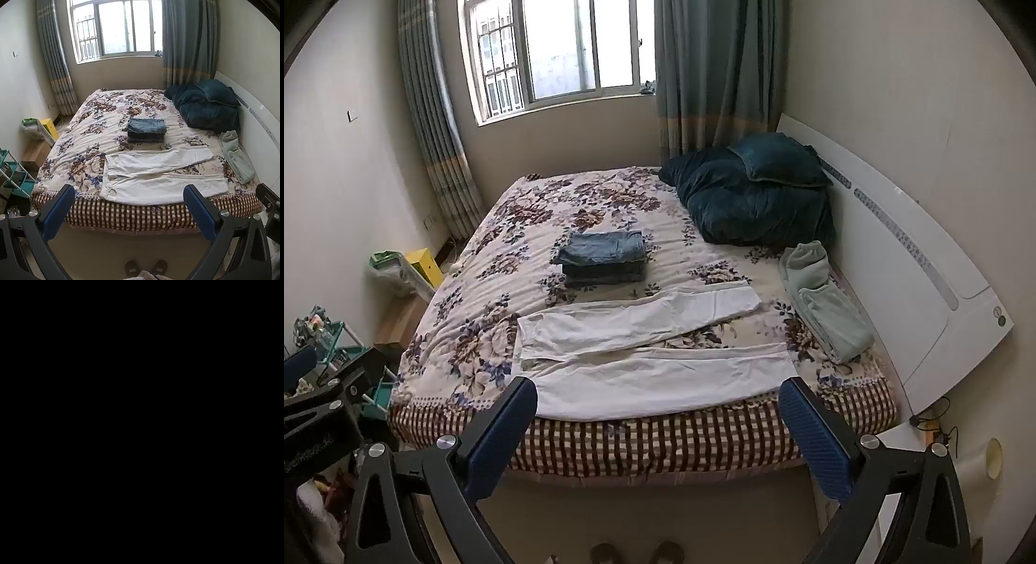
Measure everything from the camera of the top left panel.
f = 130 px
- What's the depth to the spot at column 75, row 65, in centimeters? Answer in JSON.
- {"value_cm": 197.3}
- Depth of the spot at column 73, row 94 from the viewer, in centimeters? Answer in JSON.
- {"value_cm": 227.5}
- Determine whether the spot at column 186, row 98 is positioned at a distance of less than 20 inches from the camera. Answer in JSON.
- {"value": false}
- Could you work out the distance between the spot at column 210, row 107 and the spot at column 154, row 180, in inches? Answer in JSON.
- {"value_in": 36.8}
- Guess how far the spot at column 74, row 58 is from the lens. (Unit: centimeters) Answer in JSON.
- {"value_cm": 186.7}
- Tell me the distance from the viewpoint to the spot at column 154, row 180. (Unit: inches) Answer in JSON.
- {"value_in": 30.7}
